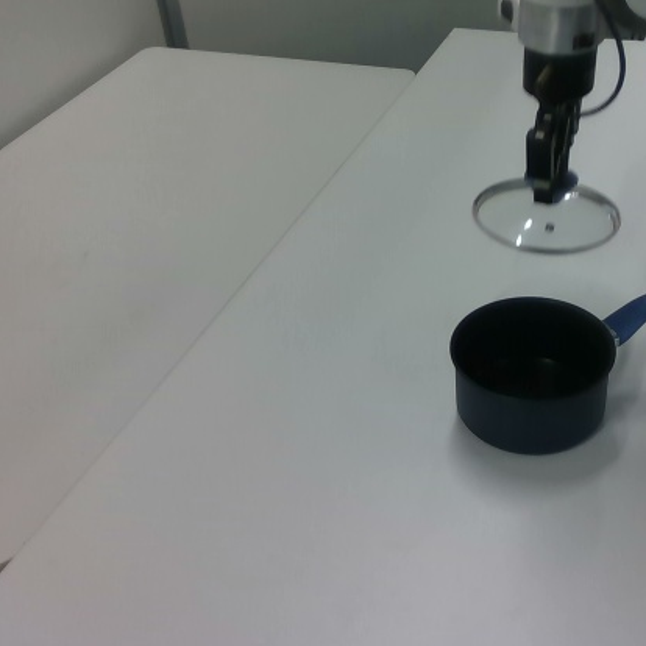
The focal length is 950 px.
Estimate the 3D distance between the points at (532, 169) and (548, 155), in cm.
3.3
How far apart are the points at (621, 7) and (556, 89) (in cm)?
15.7
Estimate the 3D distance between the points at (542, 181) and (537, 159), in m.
0.050
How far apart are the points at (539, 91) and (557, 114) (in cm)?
3.2
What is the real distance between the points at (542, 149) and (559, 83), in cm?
6.8
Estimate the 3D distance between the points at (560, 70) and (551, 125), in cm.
5.9
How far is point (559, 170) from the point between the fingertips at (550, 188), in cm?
2.9
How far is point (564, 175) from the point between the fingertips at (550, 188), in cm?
3.0
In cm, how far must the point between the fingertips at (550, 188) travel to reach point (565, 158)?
3.9
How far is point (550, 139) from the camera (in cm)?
97.1
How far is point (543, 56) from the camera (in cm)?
97.2
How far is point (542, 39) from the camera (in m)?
0.938
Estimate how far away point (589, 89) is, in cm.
98.2
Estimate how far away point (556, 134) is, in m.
1.006
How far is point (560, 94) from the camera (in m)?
0.971
